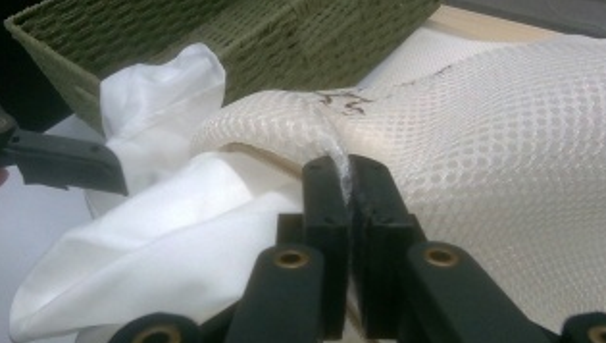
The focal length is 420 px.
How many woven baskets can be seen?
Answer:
There is one woven basket.
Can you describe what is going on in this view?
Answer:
A black gripper is pinching the edge of a white mesh fabric in the middle of the view. Smooth white fabric lies to the left, and another dark tool reaches in from the left edge. A green woven container sits behind the fabric.
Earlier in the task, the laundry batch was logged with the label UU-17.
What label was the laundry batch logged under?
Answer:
UU-17
What's the camera's distance to the white cloth located at column 164, row 239 in centimeters? Digits only.
Answer:
12.4
